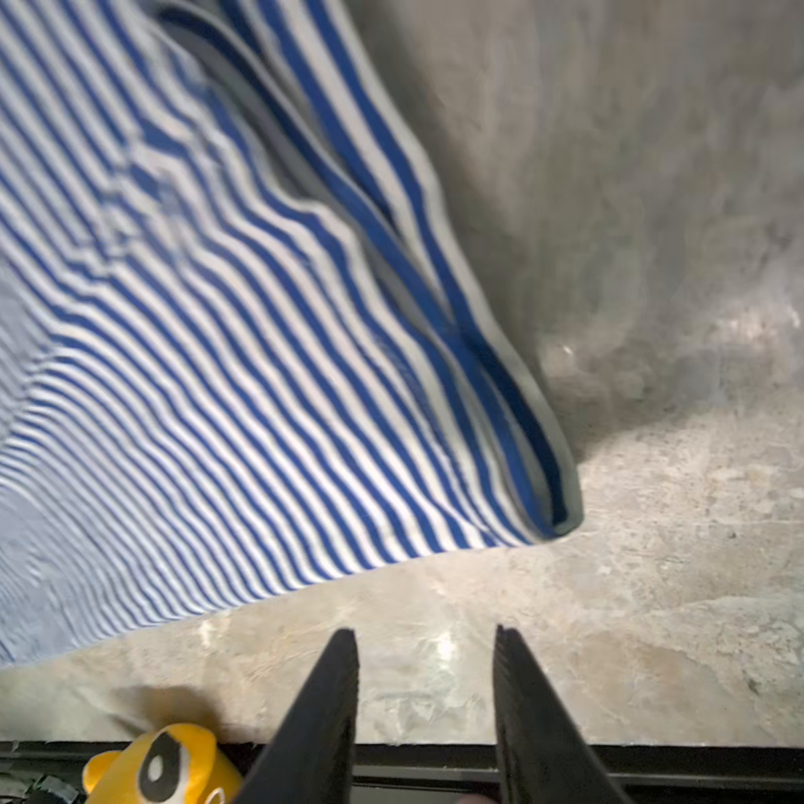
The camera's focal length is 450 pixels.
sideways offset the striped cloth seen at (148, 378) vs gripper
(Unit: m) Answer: left 0.085
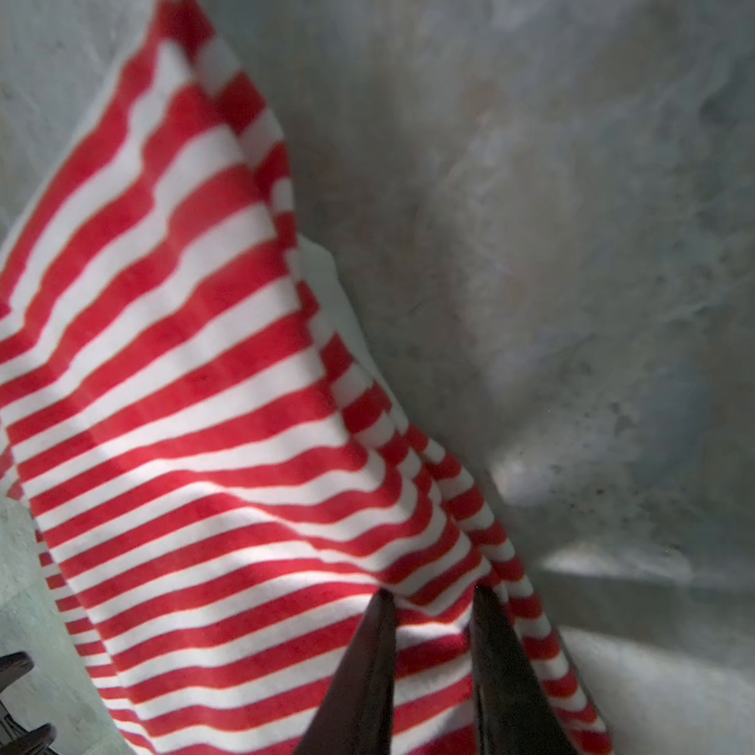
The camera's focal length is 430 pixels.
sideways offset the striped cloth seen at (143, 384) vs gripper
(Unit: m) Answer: left 0.062
